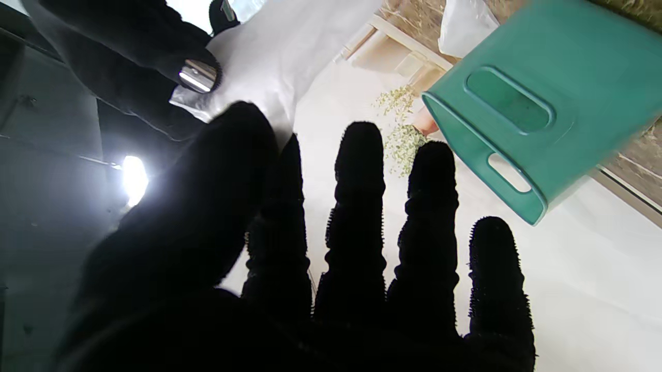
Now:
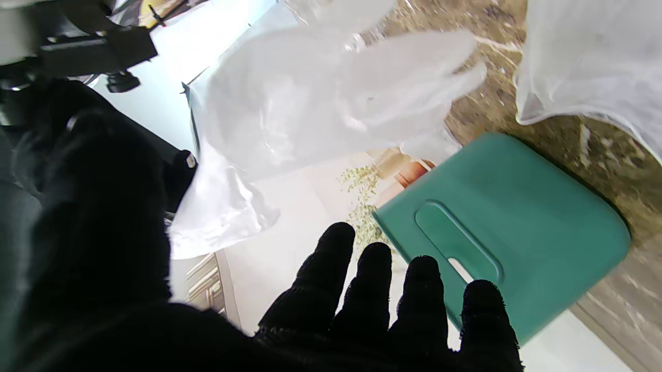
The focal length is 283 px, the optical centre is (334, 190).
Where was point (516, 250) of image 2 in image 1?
[569, 94]
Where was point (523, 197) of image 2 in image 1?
[576, 45]
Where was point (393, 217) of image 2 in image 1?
[445, 89]
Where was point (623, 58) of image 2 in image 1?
out of view
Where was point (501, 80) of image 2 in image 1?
out of view
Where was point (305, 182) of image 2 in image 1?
[340, 113]
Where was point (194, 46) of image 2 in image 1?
out of view
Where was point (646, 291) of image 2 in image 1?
out of view
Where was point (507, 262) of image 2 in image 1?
[560, 105]
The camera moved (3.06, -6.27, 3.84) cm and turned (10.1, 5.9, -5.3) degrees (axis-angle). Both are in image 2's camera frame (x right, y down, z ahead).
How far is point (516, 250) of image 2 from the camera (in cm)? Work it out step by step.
Same point in image 1: (569, 94)
Lens distortion: small
With the camera's turn undone = (569, 94) rotated by (-10.1, -5.9, 5.3) degrees = (521, 170)
Parallax in y = 170 - 250 = -80 px
Pixels from centre = 170 - 190 = -20 px
Depth = (focal length · move down - pixels from centre · move ahead) / parallax = (283 · (-6.27) - (-20) · 3.84) / (-80) = (-1774.41 - (-76.8)) / (-80) = -1697.61 / (-80) = 21.2 cm
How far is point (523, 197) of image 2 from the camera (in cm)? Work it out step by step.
Same point in image 1: (576, 45)
Lens distortion: small
With the camera's turn undone = (576, 45) rotated by (-10.1, -5.9, 5.3) degrees = (525, 130)
Parallax in y = 130 - 197 = -67 px
Pixels from centre = 130 - 190 = -60 px
Depth = (focal length · move down - pixels from centre · move ahead) / parallax = (283 · (-6.27) - (-60) · 3.84) / (-67) = (-1774.41 - (-230.4)) / (-67) = -1544.01 / (-67) = 23.0 cm
